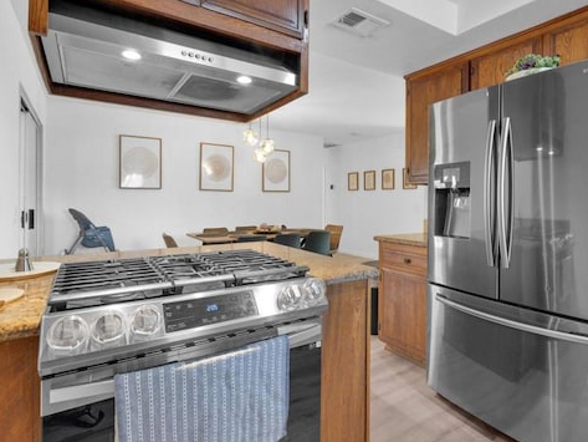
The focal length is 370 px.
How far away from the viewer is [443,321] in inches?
83.0

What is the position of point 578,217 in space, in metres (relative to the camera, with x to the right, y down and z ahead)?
(1.19, -0.02, 1.47)

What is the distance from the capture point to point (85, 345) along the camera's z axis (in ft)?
2.98

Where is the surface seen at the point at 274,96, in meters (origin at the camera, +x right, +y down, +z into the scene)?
(-0.09, -0.61, 1.79)

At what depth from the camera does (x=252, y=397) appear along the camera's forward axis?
1130mm

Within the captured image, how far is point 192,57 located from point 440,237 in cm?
157

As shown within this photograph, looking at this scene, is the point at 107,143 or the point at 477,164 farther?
the point at 107,143

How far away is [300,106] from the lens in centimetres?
521

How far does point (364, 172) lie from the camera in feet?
26.4

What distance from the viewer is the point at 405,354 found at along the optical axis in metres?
2.77

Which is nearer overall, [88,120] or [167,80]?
[167,80]

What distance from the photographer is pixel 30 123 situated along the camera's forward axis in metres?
3.64

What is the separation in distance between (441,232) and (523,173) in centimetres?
59

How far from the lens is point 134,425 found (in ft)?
3.15

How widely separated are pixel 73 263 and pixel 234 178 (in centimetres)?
500

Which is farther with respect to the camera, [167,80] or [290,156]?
[290,156]

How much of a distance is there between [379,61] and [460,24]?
64cm

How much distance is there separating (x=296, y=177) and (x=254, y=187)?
0.96 metres

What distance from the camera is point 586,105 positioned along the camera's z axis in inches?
57.0

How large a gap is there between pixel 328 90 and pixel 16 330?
4.20 metres

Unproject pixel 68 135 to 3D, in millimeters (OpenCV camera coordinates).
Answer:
(-3114, -1198, 5290)

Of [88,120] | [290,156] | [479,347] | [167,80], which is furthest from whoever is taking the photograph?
[290,156]

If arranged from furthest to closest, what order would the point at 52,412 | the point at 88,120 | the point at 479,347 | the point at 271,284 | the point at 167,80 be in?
the point at 88,120 → the point at 479,347 → the point at 167,80 → the point at 271,284 → the point at 52,412
